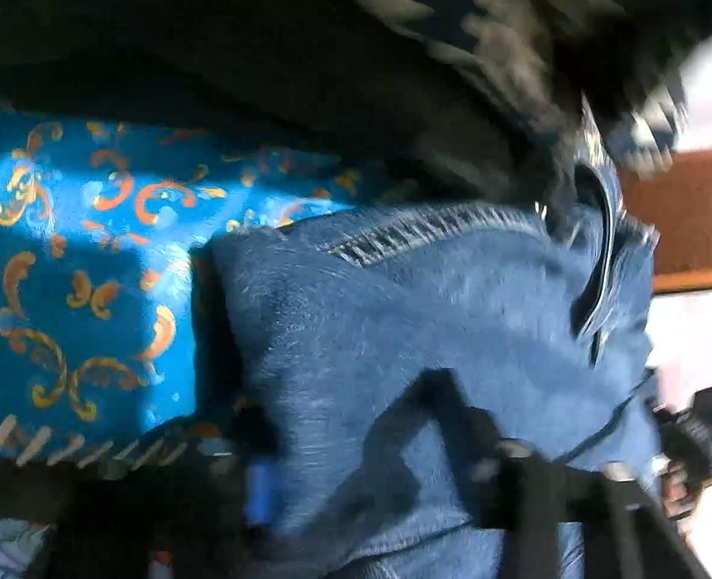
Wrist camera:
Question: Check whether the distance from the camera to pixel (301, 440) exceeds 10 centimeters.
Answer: No.

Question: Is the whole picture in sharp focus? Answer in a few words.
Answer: No, parts are blurry.

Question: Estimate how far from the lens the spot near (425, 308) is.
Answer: ~12.1 centimeters.

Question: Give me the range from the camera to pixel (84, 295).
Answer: ~7.7 centimeters.

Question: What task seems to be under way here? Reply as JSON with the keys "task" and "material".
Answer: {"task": "handling or folding a garment", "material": "denim"}

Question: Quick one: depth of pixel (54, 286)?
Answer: ~7.1 centimeters.

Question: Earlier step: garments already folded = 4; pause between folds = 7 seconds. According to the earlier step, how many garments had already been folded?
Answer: 4 garments had already been folded.

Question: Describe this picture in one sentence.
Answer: A close-up shows blue denim clothing lying on a bright blue surface with orange and yellow swirls, with blurry dark gripper parts at the bottom edge.

